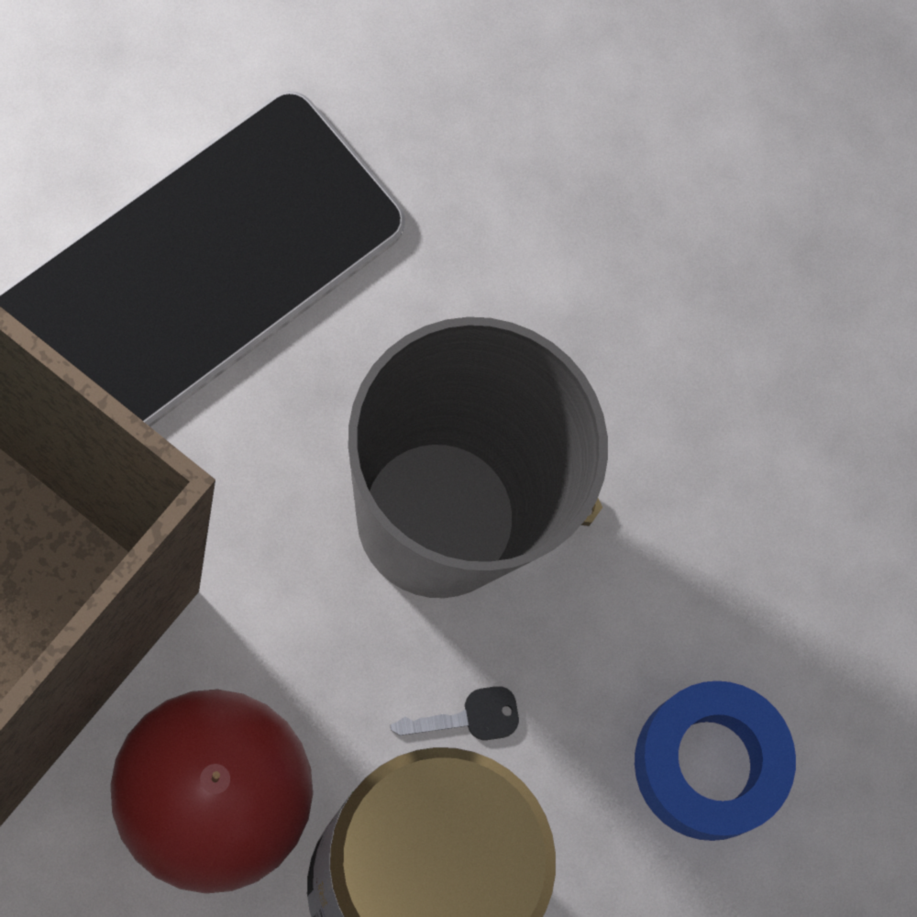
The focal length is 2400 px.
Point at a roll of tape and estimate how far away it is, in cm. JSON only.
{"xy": [757, 740], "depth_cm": 89.2}
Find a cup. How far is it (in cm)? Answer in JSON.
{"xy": [471, 454], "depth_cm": 92.1}
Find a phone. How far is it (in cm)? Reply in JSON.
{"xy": [210, 258], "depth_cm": 92.3}
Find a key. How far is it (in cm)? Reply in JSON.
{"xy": [474, 716], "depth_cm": 89.6}
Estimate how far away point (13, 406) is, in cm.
81.9
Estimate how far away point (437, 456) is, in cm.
91.9
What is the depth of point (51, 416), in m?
0.791
